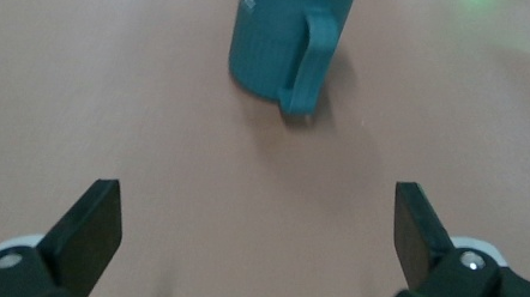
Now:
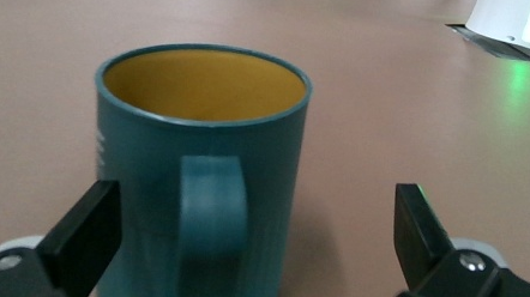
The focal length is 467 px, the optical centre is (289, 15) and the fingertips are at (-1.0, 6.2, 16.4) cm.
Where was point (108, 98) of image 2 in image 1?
out of view
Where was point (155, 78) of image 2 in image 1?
out of view
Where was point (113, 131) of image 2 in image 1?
out of view
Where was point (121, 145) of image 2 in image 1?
out of view
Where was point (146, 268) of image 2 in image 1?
[273, 60]
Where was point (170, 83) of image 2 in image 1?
out of view
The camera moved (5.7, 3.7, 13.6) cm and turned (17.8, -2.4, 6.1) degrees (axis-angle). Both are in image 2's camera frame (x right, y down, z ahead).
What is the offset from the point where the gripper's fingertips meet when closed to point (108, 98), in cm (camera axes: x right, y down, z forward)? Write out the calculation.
Same point in image 1: out of view, so can't triangulate
Depth by eye ~ 14.8 cm
Right of the camera = (x - centre x) * depth / focal length = (108 - 289) * 14.8 / 467 = -5.7 cm
Down from the camera = (y - centre y) * depth / focal length = (98 - 15) * 14.8 / 467 = 2.6 cm
Offset = (right, down, depth) - fingertips = (-5.7, 2.6, 14.8) - (-1.0, 6.2, 16.4) = (-4.7, -3.6, -1.6) cm
Between the fingers? no
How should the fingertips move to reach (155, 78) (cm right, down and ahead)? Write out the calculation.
Same point in image 1: out of view, so can't triangulate
Depth by eye ~ 19.2 cm
Right of the camera = (x - centre x) * depth / focal length = (155 - 289) * 19.2 / 467 = -5.5 cm
Down from the camera = (y - centre y) * depth / focal length = (78 - 15) * 19.2 / 467 = 2.6 cm
Offset = (right, down, depth) - fingertips = (-5.5, 2.6, 19.2) - (-1.0, 6.2, 16.4) = (-4.5, -3.6, 2.8) cm
Between the fingers? no
